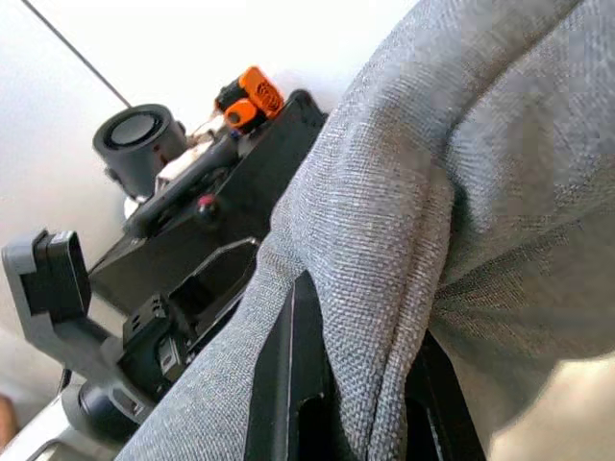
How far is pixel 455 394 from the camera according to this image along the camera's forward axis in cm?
6.4

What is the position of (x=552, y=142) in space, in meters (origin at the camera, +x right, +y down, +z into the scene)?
(0.043, -0.015, 0.067)

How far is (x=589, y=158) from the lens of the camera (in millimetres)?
66

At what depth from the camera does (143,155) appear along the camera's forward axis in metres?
0.643

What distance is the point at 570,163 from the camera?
0.067 m

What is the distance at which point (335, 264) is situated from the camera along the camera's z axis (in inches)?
2.69

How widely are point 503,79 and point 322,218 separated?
0.041 m

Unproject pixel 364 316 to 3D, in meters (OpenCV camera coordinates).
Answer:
(0.009, 0.015, 0.064)

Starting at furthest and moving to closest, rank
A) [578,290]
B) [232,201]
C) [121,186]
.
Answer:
[121,186] > [232,201] > [578,290]

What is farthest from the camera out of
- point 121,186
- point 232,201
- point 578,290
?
point 121,186

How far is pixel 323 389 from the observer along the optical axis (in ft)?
0.200

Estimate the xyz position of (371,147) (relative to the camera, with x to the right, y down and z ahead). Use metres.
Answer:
(0.012, -0.015, 0.072)

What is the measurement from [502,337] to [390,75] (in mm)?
75

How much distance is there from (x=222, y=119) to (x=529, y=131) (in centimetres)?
69.8

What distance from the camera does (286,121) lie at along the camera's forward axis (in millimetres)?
655

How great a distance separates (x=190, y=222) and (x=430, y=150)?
0.432 m

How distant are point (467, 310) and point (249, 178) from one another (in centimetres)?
47.4

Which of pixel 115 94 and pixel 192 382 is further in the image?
pixel 115 94

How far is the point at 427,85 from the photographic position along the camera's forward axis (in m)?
0.073

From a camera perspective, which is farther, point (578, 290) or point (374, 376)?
point (578, 290)

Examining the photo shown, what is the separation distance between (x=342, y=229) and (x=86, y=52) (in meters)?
0.981

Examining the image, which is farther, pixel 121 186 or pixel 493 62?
pixel 121 186

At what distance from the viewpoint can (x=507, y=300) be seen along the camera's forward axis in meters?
0.097
